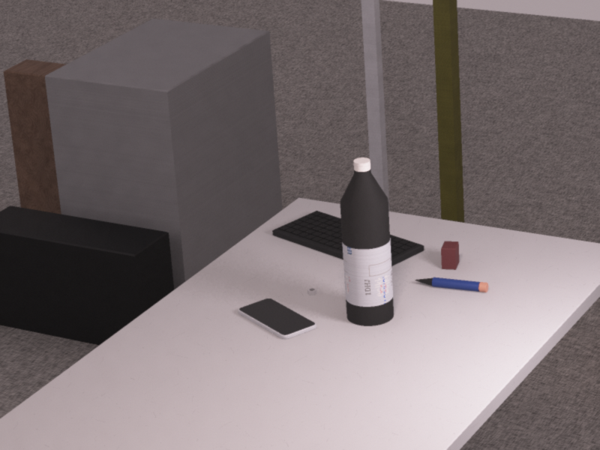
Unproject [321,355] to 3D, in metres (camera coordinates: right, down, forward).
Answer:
(0.038, 0.235, 3.560)

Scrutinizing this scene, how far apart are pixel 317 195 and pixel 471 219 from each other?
22.73 inches

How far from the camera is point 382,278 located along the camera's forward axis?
362.9 centimetres

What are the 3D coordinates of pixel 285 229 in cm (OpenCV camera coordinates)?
(-3.0, 1.0, 406.0)

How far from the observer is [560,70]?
7789 millimetres

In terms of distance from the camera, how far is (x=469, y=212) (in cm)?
653.6

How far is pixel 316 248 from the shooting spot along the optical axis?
398.9cm

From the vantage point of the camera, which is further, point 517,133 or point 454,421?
point 517,133

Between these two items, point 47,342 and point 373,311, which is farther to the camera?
point 47,342

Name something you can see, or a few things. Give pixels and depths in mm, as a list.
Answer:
- block (450, 255): 3853 mm
- bottle (367, 249): 3598 mm

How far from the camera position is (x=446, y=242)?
3.876 metres

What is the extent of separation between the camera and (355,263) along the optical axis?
11.861 feet

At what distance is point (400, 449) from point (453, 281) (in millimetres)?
614

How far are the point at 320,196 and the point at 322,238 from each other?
9.010 ft

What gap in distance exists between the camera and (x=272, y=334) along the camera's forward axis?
3.651 m

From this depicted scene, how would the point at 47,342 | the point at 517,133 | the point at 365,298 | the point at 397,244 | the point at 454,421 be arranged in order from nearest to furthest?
the point at 454,421
the point at 365,298
the point at 397,244
the point at 47,342
the point at 517,133

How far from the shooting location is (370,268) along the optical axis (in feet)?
11.854

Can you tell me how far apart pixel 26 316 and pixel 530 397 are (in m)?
1.551
